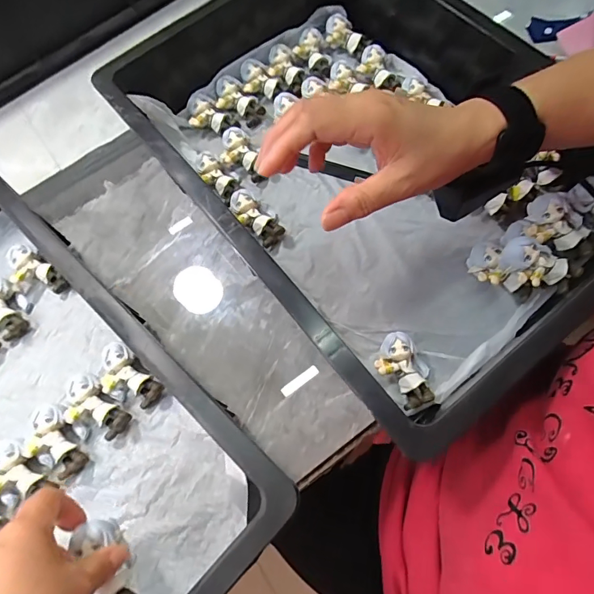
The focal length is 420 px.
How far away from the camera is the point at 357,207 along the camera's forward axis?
26.9 centimetres

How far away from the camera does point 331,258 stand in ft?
1.306

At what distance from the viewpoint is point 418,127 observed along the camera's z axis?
0.255 m

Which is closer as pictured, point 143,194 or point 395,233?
point 395,233

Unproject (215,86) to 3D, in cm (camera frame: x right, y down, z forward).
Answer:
(-8.5, -22.1, 46.1)

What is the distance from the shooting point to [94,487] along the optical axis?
0.353 metres

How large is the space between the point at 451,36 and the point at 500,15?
8.16 inches

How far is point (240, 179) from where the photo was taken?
44.2 centimetres

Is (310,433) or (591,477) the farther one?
(310,433)

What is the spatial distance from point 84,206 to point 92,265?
0.245 ft

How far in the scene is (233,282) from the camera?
415 millimetres

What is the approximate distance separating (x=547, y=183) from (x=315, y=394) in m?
0.278

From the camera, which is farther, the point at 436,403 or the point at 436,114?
the point at 436,403

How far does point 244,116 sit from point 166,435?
0.330m

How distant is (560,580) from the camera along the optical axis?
0.184 m

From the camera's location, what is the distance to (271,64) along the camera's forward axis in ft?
1.505

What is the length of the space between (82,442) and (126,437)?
3.7 centimetres

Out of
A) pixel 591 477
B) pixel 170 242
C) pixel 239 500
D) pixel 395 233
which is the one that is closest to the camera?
pixel 591 477

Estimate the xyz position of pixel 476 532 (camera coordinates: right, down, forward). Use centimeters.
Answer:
(11.1, 14.6, 25.1)

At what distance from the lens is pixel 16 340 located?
0.416m

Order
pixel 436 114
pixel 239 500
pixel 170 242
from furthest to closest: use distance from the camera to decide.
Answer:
1. pixel 170 242
2. pixel 239 500
3. pixel 436 114

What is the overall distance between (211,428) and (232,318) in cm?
13.9

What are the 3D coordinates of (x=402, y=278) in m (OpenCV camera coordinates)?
(0.097, -0.017, 0.381)
